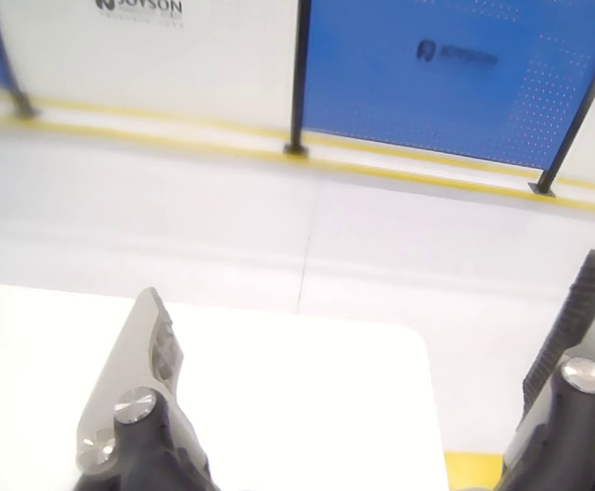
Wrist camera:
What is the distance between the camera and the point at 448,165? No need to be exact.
Relative to the camera, the point at 448,165 sits at a depth of 2.2 metres.

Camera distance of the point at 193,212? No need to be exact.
The depth at the point at 193,212 is 1.7 metres.

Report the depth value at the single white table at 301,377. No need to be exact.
The single white table at 301,377 has a depth from the camera of 0.4 metres.

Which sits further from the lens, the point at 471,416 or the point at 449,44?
Depth comparison of the point at 449,44 and the point at 471,416: the farther is the point at 449,44.

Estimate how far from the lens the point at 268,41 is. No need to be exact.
The point at 268,41 sits 2.0 metres from the camera.

